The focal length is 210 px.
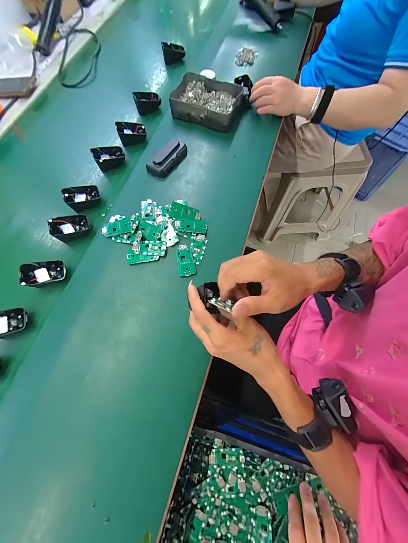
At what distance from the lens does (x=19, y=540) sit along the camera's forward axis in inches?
10.77

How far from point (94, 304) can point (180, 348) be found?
17.8 centimetres

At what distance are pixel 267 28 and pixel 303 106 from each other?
49.9 cm

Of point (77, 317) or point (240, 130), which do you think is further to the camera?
point (240, 130)

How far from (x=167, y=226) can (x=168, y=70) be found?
0.573 metres

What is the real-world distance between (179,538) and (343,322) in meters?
0.462

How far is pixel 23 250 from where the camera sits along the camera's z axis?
42.1 cm

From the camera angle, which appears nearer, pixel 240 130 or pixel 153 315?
pixel 153 315

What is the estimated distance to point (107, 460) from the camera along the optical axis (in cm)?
29.5

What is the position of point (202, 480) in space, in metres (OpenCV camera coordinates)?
(-0.003, 0.378, 0.372)

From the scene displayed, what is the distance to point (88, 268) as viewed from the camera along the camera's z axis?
16.05 inches

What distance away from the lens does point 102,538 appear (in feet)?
0.886

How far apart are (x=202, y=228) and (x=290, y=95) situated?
401 millimetres

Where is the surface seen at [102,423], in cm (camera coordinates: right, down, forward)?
(-15.2, 22.9, 31.0)

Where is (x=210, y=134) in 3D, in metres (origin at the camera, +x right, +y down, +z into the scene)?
(0.017, -0.354, 0.532)

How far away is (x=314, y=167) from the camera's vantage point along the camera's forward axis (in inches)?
30.22

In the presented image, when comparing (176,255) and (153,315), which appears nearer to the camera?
(153,315)

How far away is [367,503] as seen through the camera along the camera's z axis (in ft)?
0.764

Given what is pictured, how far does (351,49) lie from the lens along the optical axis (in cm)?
53.4

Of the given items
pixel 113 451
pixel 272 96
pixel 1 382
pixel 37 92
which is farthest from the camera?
pixel 37 92

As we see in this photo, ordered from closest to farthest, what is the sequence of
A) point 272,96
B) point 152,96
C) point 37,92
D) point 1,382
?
point 1,382
point 272,96
point 152,96
point 37,92

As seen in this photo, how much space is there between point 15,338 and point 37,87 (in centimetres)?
72.7

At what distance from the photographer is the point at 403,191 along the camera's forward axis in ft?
4.305
